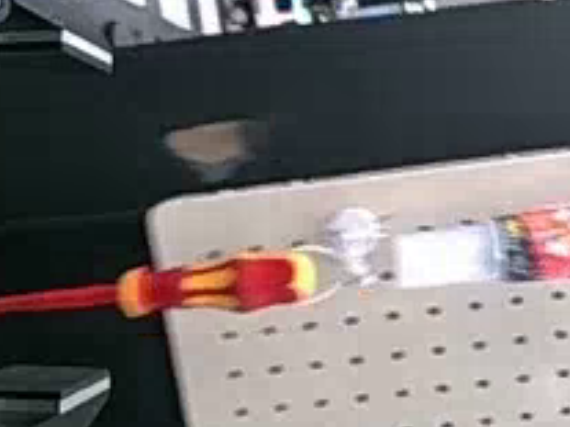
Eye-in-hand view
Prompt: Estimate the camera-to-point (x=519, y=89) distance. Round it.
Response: Its depth is about 41 cm.

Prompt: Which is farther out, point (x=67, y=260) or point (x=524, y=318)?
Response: Point (x=67, y=260) lies farther out.

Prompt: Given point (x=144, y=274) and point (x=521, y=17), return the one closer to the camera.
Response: I'd say point (x=144, y=274).

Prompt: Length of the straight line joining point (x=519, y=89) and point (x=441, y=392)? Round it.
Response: Roughly 23 cm.

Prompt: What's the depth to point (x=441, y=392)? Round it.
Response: Roughly 41 cm.

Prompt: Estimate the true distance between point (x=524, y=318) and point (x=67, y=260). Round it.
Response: About 33 cm, straight-line.

